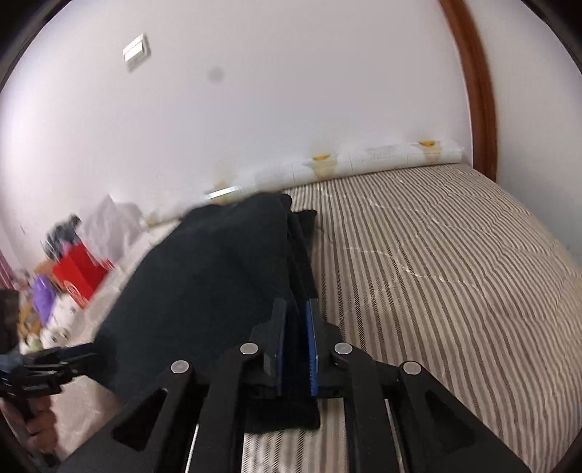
Measure the spot at pixel 347,232 to the spot at pixel 367,345, straight line. Measure in mm. 173 mm
Estimate how far from the lens the spot at pixel 400,126 is. Measure in mm. 447 mm
What distance is the spot at pixel 413,282 from the camera at, in mm? 208 mm
Work out how far the spot at pixel 339,306 is from the camera's viewpoint. Measure in mm. 214 mm
what depth is the spot at pixel 347,232 at
Measure in mm. 309 mm
Determine the distance from the spot at pixel 339,306 to the spot at pixel 292,177. Measure in mm. 364 mm
